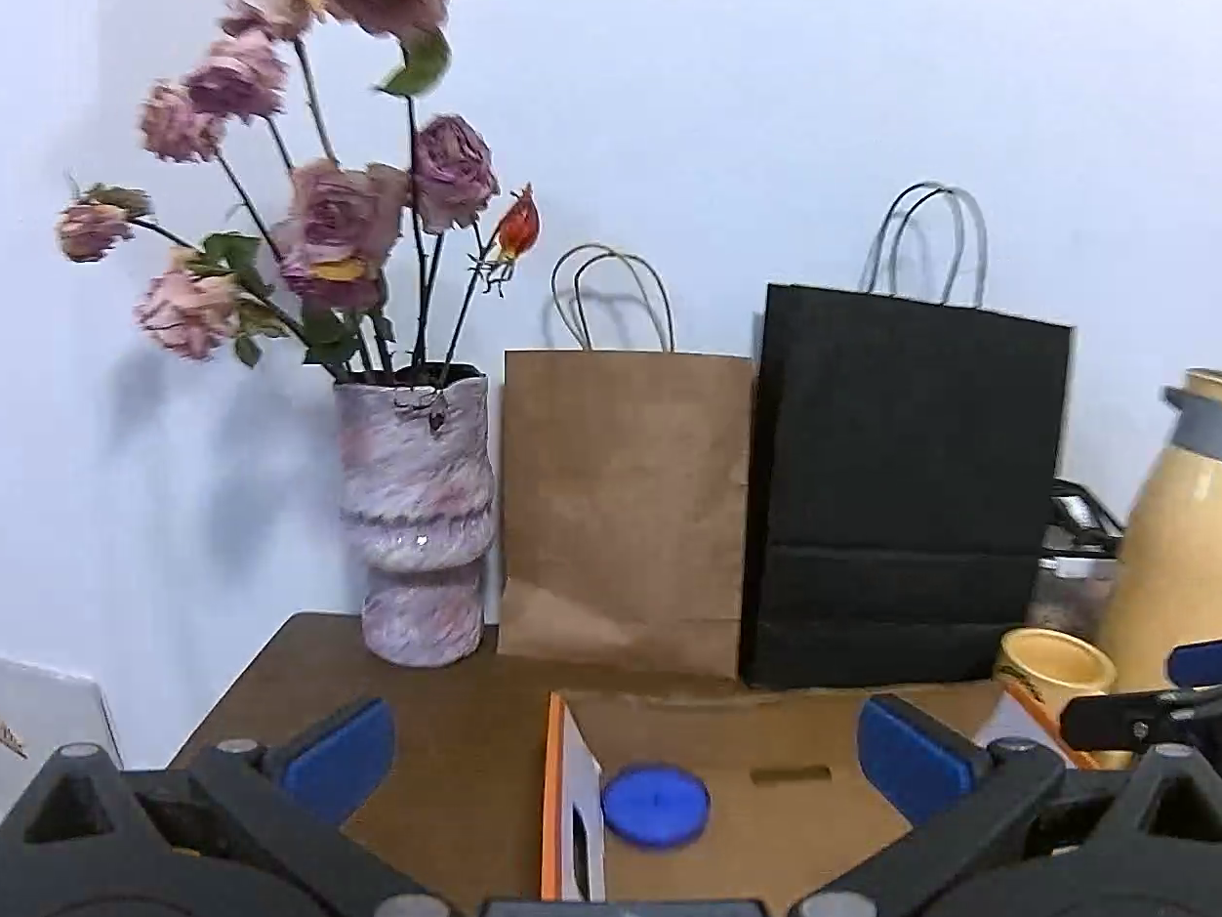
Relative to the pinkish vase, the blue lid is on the right in the image.
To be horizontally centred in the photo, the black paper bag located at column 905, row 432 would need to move left.
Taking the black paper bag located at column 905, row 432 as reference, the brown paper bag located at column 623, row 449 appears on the left side in the photo.
